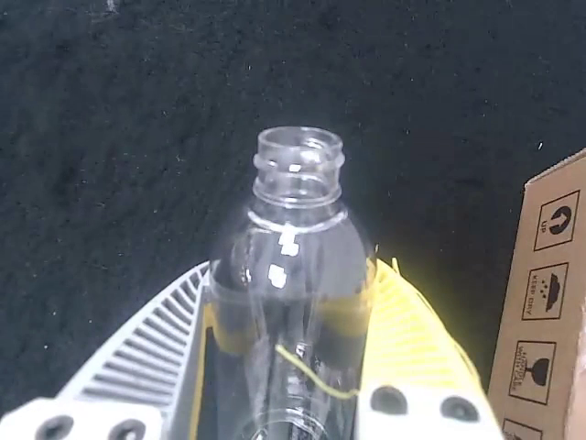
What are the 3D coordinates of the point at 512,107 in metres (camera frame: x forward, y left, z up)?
(0.216, -0.119, 0.055)

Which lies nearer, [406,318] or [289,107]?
[406,318]

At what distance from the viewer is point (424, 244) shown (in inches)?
7.60

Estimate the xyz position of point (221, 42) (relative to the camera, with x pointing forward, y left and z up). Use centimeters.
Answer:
(21.2, 3.1, 8.7)

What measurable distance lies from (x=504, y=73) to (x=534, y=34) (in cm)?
3.4

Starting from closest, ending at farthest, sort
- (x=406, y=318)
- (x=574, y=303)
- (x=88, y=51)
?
(x=406, y=318) → (x=574, y=303) → (x=88, y=51)

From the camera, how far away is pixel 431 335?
0.10 metres

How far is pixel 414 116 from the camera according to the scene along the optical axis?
21.0cm

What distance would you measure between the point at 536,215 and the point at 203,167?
0.15 m

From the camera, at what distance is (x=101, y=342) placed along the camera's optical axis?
0.17 meters

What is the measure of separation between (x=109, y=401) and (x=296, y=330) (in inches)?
1.71

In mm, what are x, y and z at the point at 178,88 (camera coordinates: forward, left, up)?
(203, 51, 61)

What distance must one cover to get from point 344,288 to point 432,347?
0.02m

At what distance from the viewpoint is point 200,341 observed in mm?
101

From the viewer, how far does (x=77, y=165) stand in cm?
18.9

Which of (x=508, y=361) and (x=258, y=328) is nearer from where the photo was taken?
(x=258, y=328)

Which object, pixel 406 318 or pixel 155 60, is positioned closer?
pixel 406 318

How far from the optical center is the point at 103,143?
0.19 meters

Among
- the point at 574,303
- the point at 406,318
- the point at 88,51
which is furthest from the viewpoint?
the point at 88,51

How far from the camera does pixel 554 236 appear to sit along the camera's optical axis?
173 mm

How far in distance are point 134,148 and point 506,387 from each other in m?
0.20

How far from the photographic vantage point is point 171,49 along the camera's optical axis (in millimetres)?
208
